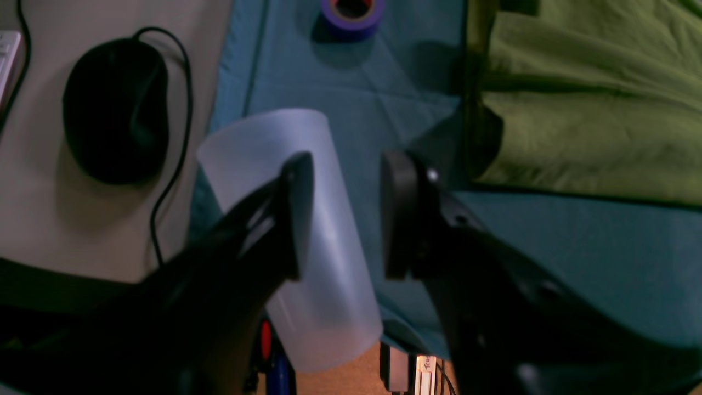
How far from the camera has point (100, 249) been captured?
22.4 cm

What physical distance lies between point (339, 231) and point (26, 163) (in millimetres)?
267

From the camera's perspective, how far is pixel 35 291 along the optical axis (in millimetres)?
218

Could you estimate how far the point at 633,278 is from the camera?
230mm

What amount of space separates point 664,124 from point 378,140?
0.754ft

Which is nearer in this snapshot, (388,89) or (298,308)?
(298,308)

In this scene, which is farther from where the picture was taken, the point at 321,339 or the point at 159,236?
the point at 159,236

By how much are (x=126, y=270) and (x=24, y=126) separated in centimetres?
15.0

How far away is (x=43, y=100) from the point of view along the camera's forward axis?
240mm

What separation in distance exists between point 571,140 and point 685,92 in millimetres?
131

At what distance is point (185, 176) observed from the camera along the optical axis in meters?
0.23

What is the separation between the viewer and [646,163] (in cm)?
22.8

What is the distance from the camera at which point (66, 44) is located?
9.72 inches

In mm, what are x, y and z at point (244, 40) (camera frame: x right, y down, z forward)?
(-93, -133, 246)

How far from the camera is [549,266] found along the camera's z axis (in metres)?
0.23

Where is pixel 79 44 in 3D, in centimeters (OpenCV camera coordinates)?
(-23.5, -13.3, 24.7)

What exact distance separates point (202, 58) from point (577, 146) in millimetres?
303

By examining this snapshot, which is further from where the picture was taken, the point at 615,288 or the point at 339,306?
the point at 615,288

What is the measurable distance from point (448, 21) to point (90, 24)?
0.31 m

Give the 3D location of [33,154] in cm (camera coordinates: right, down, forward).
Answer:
(-25.9, -3.7, 23.4)

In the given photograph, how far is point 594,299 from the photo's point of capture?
0.23 m
